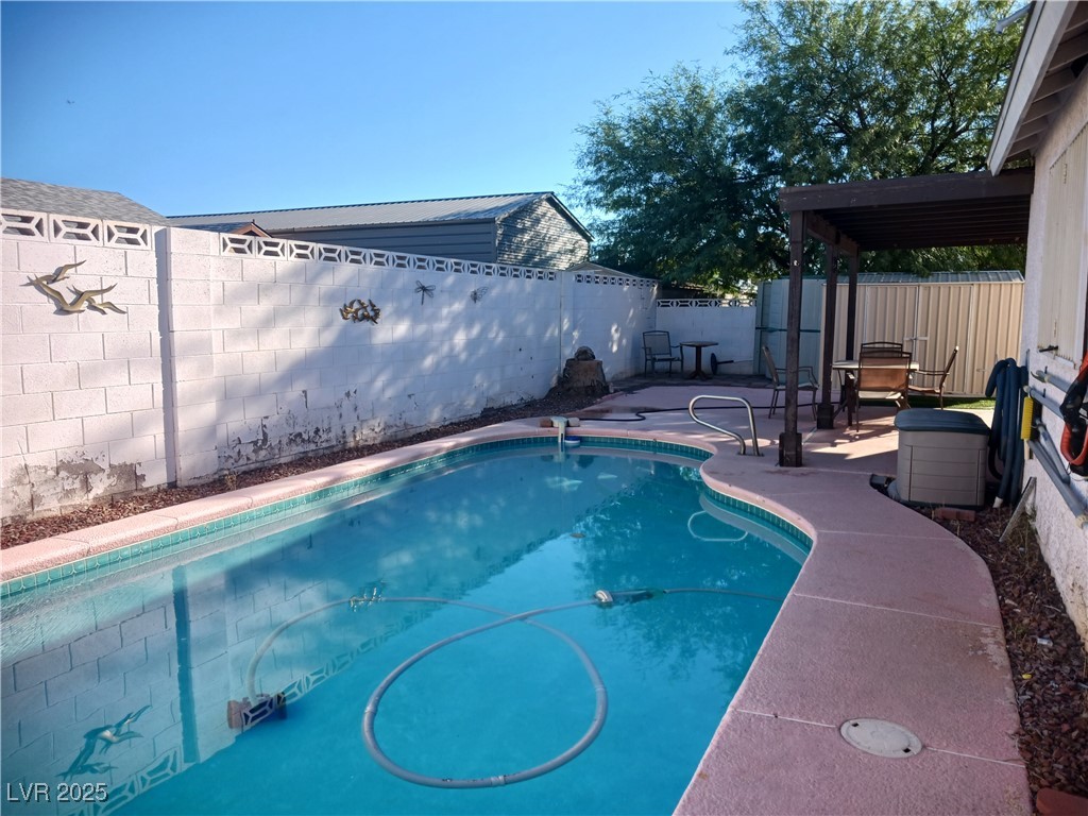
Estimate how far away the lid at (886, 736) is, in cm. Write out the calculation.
Edges: (840, 726), (921, 750)
Real span ≈ 27.8 cm
Span in pixels = √((921 - 840)² + (750 - 726)²) = 84 px
Focal length ≈ 850 px
Depth = focal length × real span / span in pixels = 850 × 27.8 / 84 = 281.3 cm
